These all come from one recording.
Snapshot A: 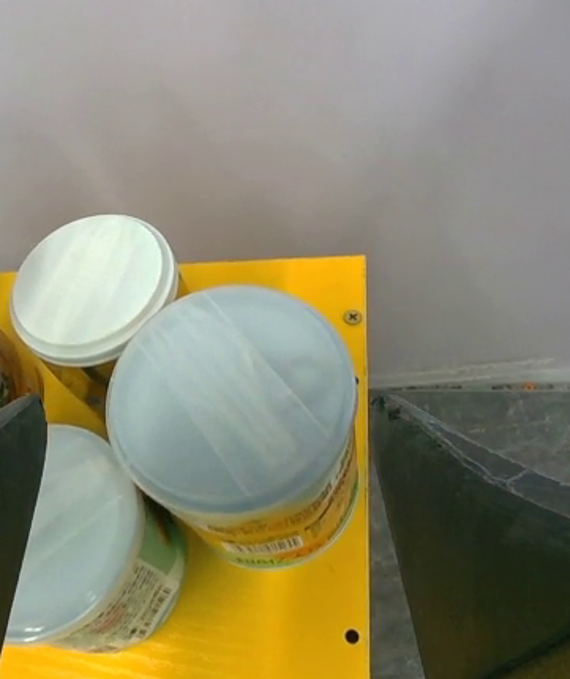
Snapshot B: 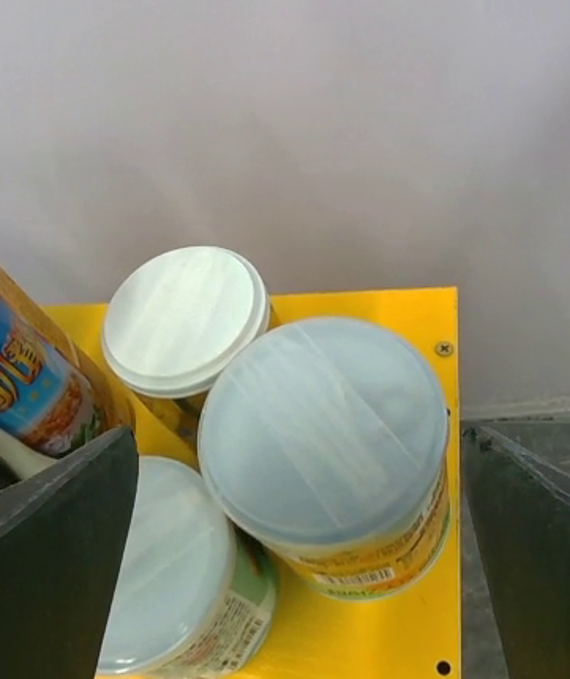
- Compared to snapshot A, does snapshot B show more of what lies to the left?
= yes
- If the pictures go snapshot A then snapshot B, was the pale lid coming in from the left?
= yes
